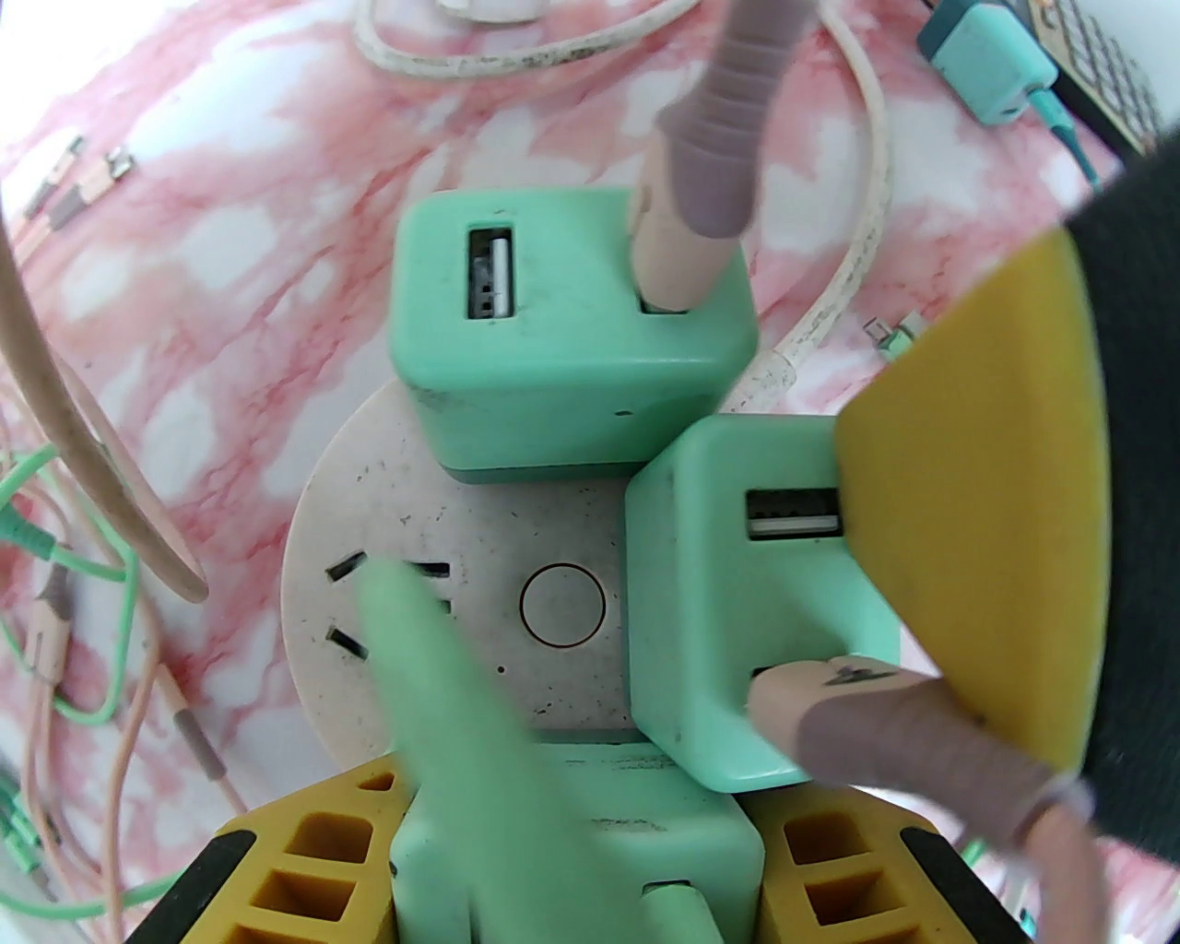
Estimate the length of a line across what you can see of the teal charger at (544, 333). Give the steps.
Real size ~ 3.9 cm
Opposite edges: (390, 339), (757, 327)
Size in the image = sqrt((757 - 390)**2 + (339 - 327)**2) = 367 px
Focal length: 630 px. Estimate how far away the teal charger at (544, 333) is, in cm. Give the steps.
Distance from the camera = focal length * real size / size in the image = 630 * 3.9 / 367 = 6.7 cm
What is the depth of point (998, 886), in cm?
11.9
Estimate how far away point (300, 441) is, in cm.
13.6
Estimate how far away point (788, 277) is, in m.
0.145
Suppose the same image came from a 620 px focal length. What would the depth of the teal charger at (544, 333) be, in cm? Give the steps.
Distance from the camera = focal length * real size / size in the image = 620 * 3.9 / 367 = 6.6 cm
